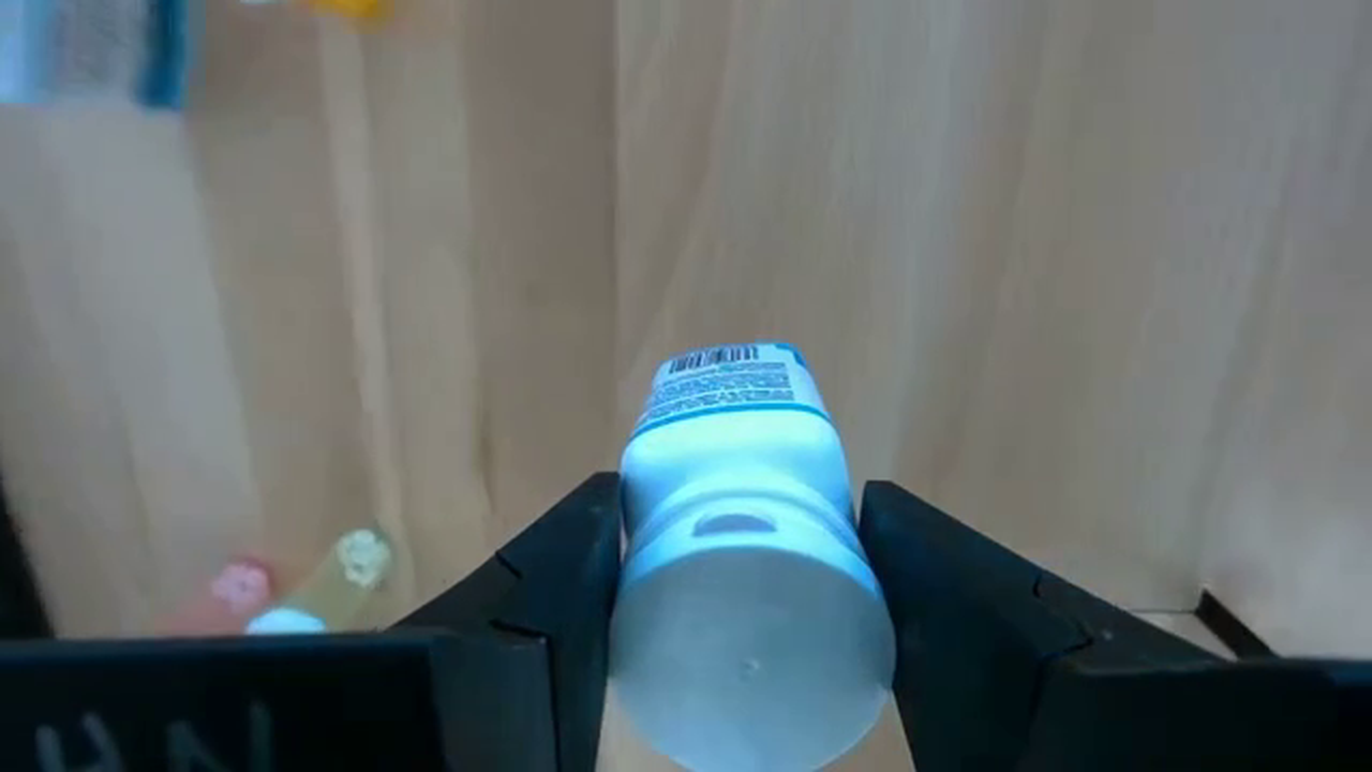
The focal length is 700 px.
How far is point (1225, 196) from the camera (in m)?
0.187
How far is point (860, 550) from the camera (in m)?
0.092
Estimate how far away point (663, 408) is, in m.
0.121
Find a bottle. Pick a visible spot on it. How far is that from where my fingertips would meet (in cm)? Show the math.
Where the fingertips would meet: at (756, 514), depth ≈ 11.0 cm
Bottle: at (751, 625), depth ≈ 8.7 cm
Forward = object depth - fingertip depth = 8.7 - 11.0 = -2.3 cm
Right of the fingertips ≈ -0.3 cm
Down from the fingertips ≈ 1.0 cm
Distance = √(forward² + right² + down²) = √((-2.3)² + (-0.3)² + 1.0²) = 2.5 cm
